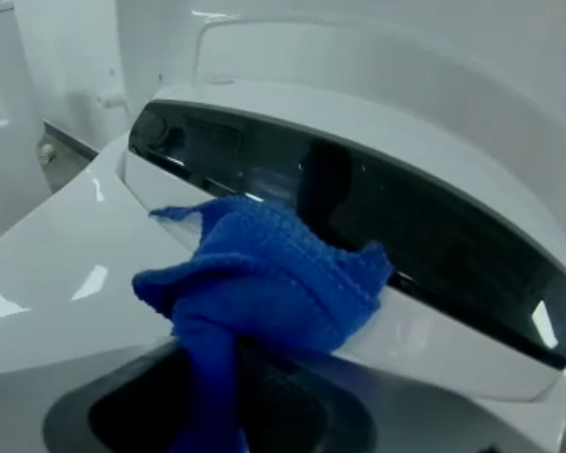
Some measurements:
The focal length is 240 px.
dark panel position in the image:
(385, 219)
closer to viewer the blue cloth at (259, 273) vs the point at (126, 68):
The blue cloth at (259, 273)
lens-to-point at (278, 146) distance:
4.4 inches
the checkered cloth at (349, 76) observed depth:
Not found
